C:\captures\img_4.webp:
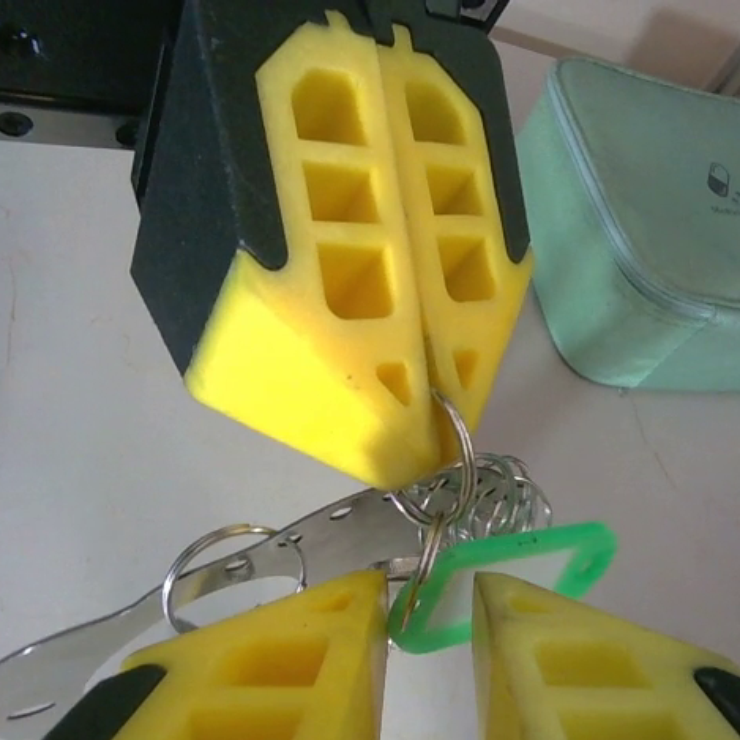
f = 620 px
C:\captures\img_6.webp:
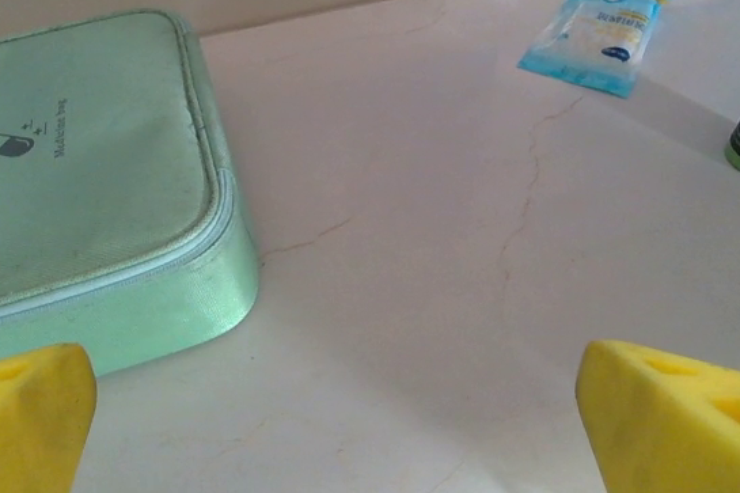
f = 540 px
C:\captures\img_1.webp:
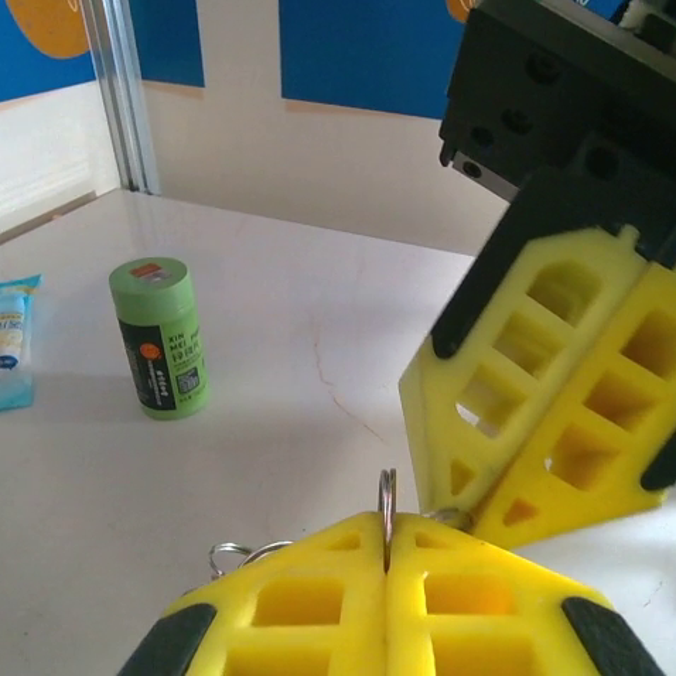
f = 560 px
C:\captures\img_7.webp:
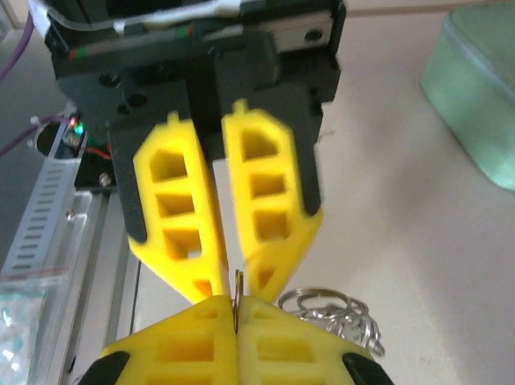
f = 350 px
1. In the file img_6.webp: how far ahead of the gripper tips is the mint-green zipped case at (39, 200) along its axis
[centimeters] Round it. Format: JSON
{"estimate_cm": 18}
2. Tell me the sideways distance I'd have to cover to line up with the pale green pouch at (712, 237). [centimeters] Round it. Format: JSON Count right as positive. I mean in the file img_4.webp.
{"right_cm": 18}
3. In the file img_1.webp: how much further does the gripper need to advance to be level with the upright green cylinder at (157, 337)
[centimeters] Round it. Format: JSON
{"estimate_cm": 25}
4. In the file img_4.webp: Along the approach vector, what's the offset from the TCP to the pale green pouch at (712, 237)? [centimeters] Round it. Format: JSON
{"estimate_cm": 32}
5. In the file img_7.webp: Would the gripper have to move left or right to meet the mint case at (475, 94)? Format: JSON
{"estimate": "right"}
